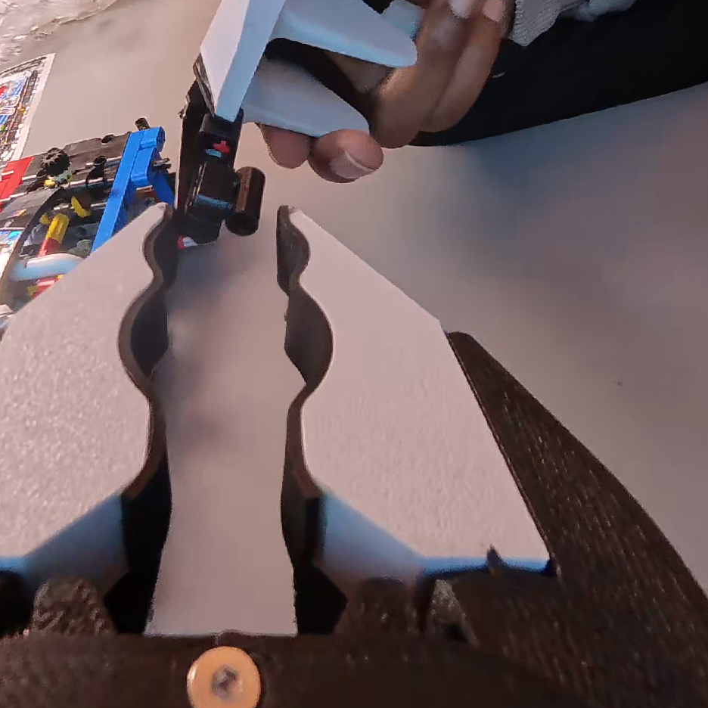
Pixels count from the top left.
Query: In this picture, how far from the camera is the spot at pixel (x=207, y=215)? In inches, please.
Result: 5.0 in
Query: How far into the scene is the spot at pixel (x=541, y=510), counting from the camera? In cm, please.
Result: 7.8 cm
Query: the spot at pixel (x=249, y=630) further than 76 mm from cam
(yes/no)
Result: yes
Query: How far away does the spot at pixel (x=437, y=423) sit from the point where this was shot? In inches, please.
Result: 3.4 in
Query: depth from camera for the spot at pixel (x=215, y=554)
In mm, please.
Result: 203 mm
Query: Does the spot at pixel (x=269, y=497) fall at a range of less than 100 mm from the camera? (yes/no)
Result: no
